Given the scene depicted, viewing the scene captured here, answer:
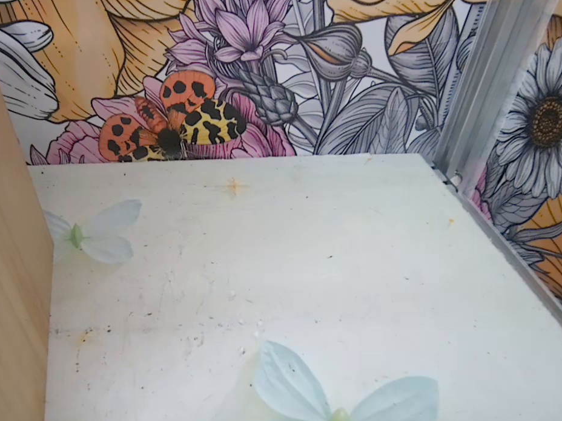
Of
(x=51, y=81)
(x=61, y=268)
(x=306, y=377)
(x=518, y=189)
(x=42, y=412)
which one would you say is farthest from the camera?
(x=518, y=189)

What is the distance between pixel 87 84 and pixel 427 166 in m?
0.34

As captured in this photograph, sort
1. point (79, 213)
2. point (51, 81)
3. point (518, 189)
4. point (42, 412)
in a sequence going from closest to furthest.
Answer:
point (42, 412), point (79, 213), point (51, 81), point (518, 189)

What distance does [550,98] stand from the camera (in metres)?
0.40

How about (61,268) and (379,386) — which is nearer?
(379,386)

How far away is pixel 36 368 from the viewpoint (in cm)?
18.9

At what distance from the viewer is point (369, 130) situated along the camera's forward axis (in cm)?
47.9

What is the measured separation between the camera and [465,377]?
0.24 m

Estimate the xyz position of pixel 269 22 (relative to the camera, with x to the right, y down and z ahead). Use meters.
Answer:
(-0.014, -0.154, 0.404)

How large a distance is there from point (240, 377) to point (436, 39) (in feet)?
1.20

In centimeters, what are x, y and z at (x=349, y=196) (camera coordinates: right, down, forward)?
(6.0, -0.7, 38.7)

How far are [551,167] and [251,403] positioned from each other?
337mm

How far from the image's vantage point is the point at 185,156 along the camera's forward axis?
454 millimetres

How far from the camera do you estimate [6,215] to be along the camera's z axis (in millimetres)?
195

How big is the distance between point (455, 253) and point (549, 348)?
0.301 ft

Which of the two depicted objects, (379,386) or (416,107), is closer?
(379,386)

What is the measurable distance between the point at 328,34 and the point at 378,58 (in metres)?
0.06

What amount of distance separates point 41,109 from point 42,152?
0.04m

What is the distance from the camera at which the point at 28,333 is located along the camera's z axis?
19.1 cm

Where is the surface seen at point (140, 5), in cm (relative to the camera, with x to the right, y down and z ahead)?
(-12.4, -16.1, 37.5)

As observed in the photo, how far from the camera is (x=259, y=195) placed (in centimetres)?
37.9

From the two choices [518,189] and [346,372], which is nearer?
[346,372]

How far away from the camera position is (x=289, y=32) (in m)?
0.41
